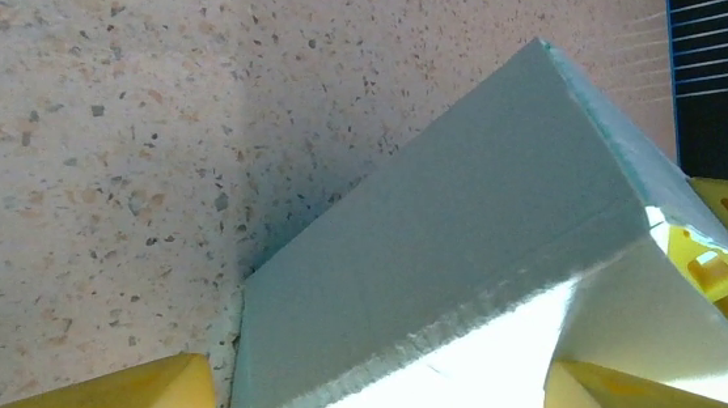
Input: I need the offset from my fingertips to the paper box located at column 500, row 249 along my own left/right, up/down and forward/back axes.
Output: right: 2.1 cm / up: 2.5 cm / forward: 0.7 cm
